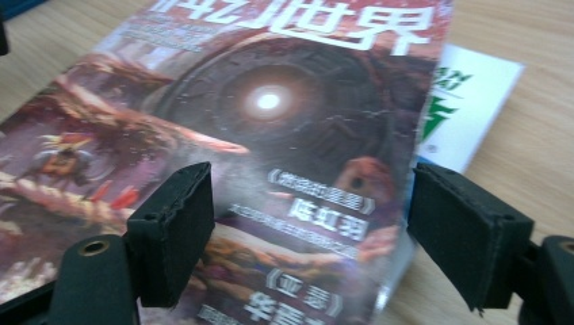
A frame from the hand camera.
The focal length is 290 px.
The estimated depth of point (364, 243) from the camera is 3.7 inches.
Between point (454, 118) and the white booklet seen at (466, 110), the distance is 0.3 inches.
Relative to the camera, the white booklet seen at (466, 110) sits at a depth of 5.0 inches.
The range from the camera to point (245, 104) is 5.2 inches.
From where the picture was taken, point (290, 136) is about 4.8 inches away.
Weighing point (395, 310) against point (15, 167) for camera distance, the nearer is point (395, 310).
